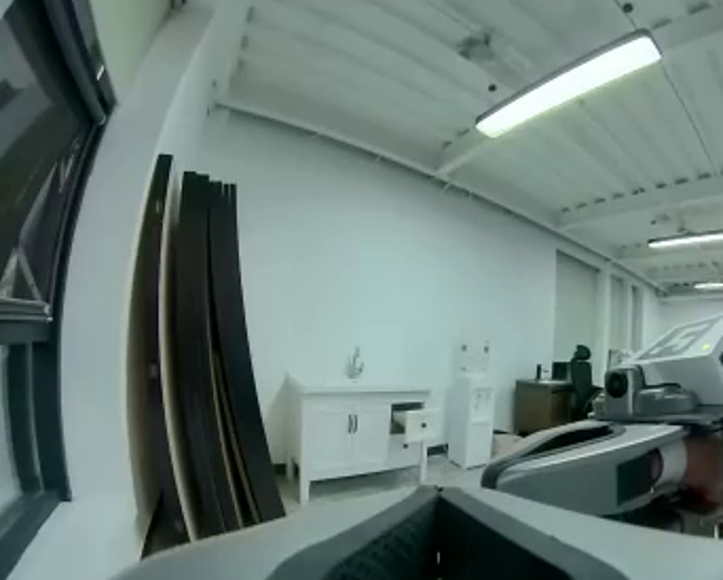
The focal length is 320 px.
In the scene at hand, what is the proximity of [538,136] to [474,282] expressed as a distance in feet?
4.99

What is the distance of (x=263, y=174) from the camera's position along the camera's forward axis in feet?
8.16

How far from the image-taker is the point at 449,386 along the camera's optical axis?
9.499ft

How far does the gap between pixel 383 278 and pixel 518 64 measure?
1890 mm

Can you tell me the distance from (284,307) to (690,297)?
6231mm

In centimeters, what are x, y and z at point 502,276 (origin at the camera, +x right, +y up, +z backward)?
(154.5, 18.3, -332.5)

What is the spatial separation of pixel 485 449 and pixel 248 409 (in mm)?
2156

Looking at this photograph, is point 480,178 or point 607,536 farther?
point 480,178

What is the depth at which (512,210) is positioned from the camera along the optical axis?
3348mm

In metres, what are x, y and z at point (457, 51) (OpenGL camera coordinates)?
(0.517, 1.490, -1.715)

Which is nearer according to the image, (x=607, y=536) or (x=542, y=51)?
(x=607, y=536)

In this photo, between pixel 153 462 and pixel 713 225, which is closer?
pixel 153 462

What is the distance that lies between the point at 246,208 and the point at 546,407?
10.687 ft

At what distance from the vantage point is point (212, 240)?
1.44 m

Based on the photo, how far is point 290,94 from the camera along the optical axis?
94.00 inches

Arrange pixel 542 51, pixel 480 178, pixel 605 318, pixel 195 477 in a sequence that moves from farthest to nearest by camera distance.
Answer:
pixel 605 318 → pixel 480 178 → pixel 542 51 → pixel 195 477

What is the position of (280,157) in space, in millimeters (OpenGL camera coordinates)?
(-665, 1055, -2548)

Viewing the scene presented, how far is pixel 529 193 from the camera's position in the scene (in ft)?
11.09

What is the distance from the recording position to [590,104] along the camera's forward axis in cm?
182.5

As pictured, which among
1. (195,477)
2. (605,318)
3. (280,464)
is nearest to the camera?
(195,477)

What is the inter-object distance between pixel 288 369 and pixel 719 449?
8.131 ft

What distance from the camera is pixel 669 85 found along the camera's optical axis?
4.435 ft

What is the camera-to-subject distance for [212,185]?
146.5 centimetres
